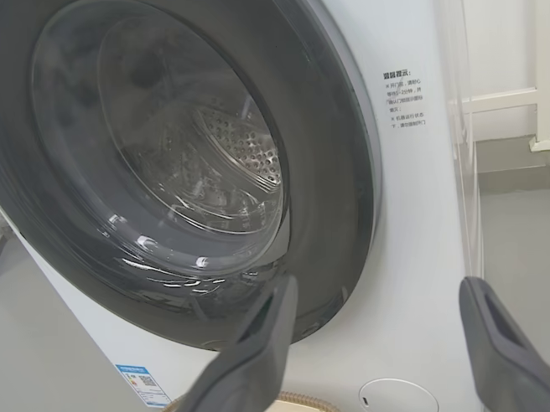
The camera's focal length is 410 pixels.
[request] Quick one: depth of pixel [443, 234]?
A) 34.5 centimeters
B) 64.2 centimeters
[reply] A)
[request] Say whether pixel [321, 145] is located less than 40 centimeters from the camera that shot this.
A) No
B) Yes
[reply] B)
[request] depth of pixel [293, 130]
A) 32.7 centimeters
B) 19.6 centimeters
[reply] A)
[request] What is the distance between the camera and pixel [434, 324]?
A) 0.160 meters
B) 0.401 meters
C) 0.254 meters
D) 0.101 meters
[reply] B)
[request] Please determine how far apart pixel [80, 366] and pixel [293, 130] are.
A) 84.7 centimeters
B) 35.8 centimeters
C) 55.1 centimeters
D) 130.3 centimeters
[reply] A)
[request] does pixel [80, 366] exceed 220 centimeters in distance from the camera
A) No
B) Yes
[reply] A)
